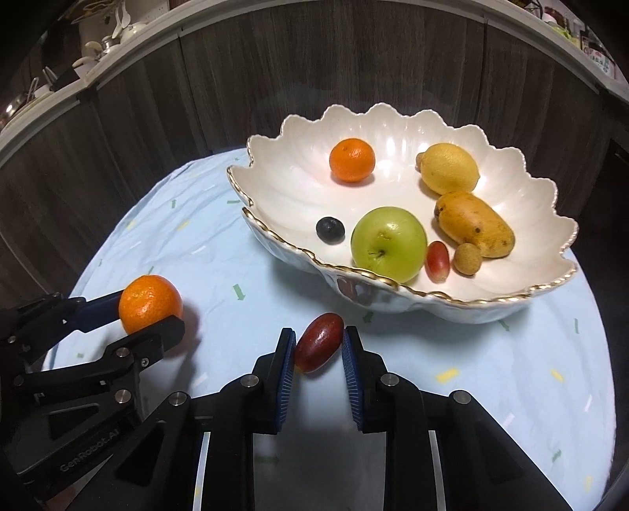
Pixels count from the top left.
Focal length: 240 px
The camera's distance to the spot at [473, 249] comes out to 145 mm.
The actual distance between the white scalloped bowl at [433, 295] and the small dark-red oval fruit at [319, 348] is close to 58 mm.
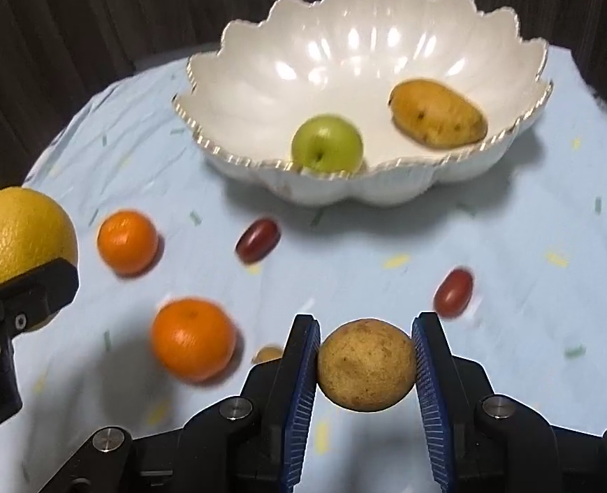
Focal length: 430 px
The camera's distance to the small tan round fruit at [366, 365] comes out to 101 mm.
The actual distance between the light blue patterned cloth at [568, 236] and the small tan round fruit at [366, 365] is close to 202 mm.
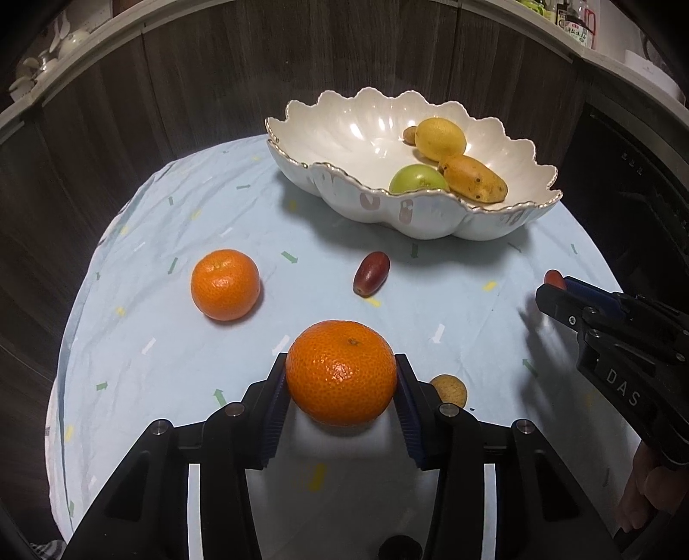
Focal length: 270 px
The camera's distance to the dark red oblong fruit at [371, 274] comes out to 166 mm.
The actual distance between the small tan fruit at [450, 390] and the dark red oblong fruit at [371, 274] is close to 85 mm.
